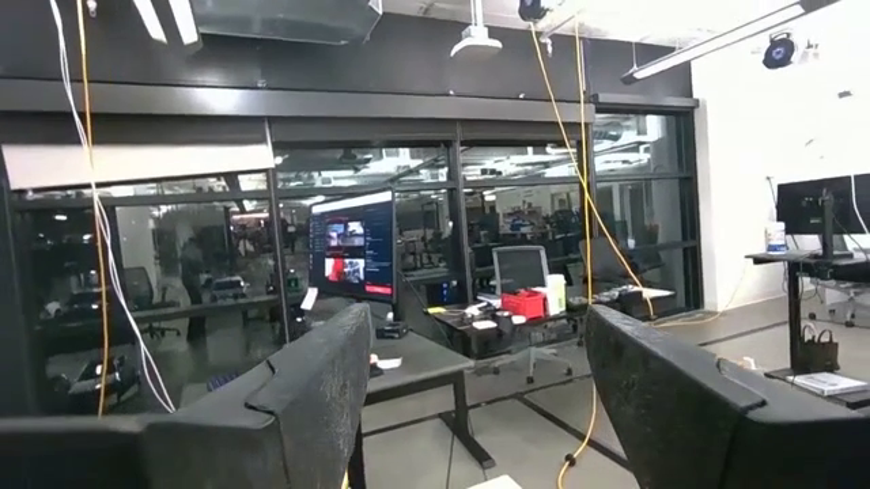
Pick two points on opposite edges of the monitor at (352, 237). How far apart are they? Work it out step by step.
Physical span ≈ 30.3 cm
Endpoints: (352, 197), (352, 296)
Span in the image = 296 - 197 = 99 px
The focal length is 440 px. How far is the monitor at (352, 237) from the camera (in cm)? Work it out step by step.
Distance = focal length * physical span / span in the image = 440 * 30.3 / 99 = 134.7 cm
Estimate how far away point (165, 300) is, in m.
3.107
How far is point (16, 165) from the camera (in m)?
2.682
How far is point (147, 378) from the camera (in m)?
2.908
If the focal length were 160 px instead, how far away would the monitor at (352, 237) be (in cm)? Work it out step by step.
Distance = focal length * physical span / span in the image = 160 * 30.3 / 99 = 49.0 cm
